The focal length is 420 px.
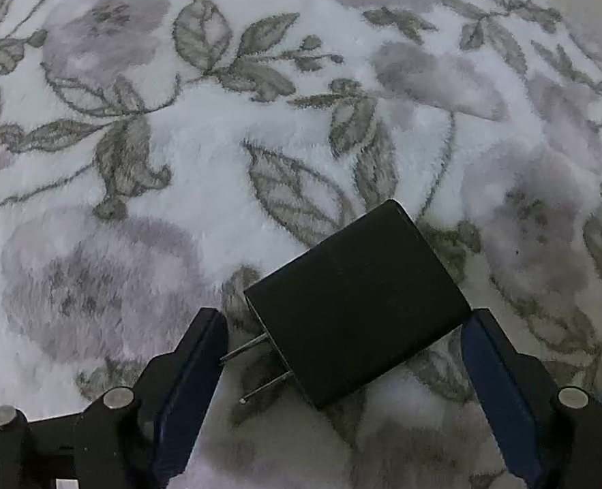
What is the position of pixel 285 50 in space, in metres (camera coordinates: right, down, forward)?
(-0.008, -0.085, 0.170)

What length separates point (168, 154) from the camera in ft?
0.48

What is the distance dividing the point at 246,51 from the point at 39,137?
9.5 cm

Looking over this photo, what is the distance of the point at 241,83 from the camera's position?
161mm

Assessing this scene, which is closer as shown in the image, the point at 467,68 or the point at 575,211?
the point at 575,211

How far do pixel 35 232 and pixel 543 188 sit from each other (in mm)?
208

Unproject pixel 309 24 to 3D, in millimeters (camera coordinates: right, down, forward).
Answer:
(2, -103, 178)

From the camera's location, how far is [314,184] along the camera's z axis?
152 mm

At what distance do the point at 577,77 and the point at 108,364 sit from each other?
0.920 ft

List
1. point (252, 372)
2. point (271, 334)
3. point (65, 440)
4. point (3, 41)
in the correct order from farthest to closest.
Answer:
point (3, 41) → point (252, 372) → point (271, 334) → point (65, 440)

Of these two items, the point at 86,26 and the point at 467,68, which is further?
the point at 467,68

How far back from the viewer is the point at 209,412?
0.12 meters

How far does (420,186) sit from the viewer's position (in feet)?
0.52

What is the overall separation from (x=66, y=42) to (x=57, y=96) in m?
0.03

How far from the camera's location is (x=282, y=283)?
4.35 inches

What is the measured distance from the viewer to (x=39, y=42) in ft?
0.51

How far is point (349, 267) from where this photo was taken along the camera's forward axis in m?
0.11

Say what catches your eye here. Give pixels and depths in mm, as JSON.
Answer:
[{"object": "flowery blanket", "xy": [105, 122], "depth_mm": 147}, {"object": "black charger", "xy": [357, 309], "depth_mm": 109}]
